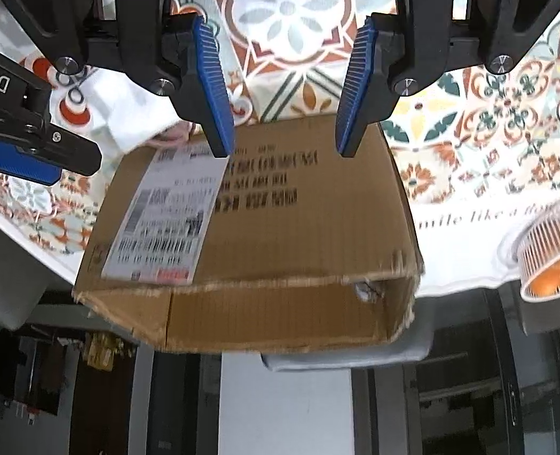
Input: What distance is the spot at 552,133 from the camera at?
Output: Roughly 24.4 cm
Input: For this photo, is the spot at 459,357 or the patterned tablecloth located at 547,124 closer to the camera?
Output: The patterned tablecloth located at 547,124
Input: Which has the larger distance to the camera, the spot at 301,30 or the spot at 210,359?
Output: The spot at 210,359
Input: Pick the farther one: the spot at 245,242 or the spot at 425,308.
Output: The spot at 425,308
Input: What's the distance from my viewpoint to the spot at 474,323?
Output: Roughly 284.1 cm
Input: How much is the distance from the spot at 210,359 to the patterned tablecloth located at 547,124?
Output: Roughly 364.3 cm
